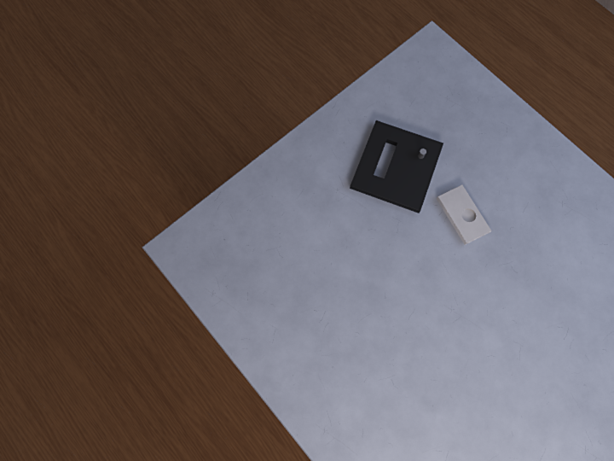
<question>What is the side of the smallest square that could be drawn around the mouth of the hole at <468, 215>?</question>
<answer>0.026 m</answer>
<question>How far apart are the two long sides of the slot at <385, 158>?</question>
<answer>0.021 m</answer>
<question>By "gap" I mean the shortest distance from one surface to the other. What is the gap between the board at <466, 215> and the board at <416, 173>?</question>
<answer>0.021 m</answer>
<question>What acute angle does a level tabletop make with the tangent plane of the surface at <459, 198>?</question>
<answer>0 deg</answer>
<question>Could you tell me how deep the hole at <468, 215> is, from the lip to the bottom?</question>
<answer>0.007 m</answer>
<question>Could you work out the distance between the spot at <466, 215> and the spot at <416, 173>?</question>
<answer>0.116 m</answer>
